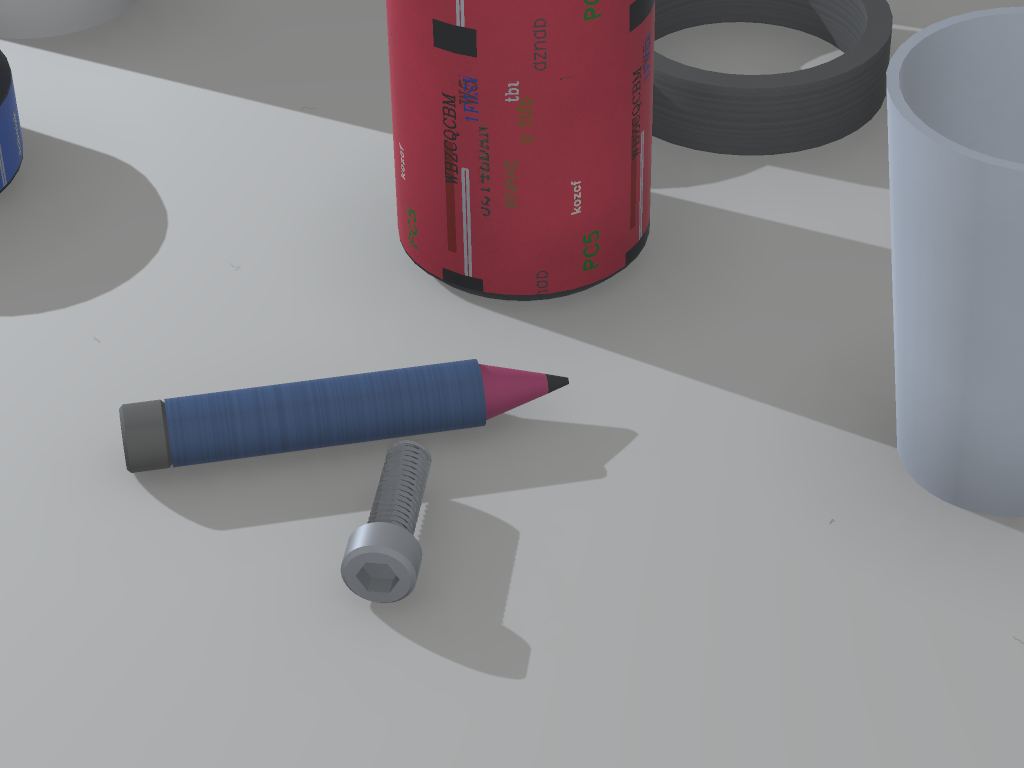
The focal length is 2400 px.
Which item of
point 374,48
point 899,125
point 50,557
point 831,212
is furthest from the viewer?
point 374,48

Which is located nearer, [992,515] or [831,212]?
[992,515]

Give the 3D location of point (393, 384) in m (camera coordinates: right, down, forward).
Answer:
(-0.031, 0.000, 0.624)

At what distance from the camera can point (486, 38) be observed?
627mm

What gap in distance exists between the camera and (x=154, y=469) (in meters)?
0.621

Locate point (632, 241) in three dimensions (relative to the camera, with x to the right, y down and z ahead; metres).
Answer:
(0.034, -0.041, 0.686)

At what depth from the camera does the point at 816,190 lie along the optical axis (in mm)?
726

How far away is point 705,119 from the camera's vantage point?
737 mm

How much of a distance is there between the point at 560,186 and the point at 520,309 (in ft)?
0.137

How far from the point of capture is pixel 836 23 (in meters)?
0.789

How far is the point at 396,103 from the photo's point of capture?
667 millimetres

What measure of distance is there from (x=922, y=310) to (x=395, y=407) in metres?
0.139

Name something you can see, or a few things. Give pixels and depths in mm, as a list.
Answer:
- bolt (390, 529): 578 mm

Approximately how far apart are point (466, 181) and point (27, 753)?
8.01 inches

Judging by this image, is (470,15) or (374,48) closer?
(470,15)

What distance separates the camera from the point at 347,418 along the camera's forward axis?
62.1cm

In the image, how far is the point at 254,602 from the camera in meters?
0.585

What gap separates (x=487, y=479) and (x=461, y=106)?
0.334 ft
